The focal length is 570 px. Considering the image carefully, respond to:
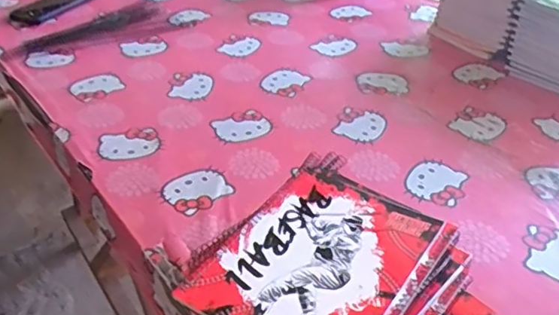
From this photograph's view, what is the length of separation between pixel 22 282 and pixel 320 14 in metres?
1.252

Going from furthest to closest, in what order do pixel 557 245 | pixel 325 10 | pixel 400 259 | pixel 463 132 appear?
1. pixel 325 10
2. pixel 463 132
3. pixel 557 245
4. pixel 400 259

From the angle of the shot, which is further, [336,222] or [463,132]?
[463,132]

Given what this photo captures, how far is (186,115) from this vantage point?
837 mm

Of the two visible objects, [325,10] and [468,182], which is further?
[325,10]

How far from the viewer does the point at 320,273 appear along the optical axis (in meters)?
0.455

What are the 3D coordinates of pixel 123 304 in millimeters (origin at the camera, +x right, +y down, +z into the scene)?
(-374, 354, 1354)

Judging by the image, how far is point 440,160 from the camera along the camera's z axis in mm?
732

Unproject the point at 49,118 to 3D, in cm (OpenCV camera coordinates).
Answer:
(-32.6, -5.3, 82.8)

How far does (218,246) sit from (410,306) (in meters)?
0.169

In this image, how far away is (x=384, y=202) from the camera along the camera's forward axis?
0.528 m

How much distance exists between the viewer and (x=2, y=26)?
3.633 feet

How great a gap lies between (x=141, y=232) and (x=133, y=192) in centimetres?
7.8

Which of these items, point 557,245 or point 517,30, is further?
point 517,30

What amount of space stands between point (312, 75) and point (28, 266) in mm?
1319

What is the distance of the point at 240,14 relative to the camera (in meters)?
1.129

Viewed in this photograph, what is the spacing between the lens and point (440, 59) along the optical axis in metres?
0.972

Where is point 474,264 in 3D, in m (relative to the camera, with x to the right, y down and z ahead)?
(0.202, 0.111, 0.572)

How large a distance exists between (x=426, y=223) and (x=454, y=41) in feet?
1.986

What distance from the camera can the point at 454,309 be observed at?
20.19 inches

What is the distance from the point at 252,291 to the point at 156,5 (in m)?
0.870

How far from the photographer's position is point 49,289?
67.79 inches

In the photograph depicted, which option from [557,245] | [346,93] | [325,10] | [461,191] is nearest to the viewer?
[557,245]
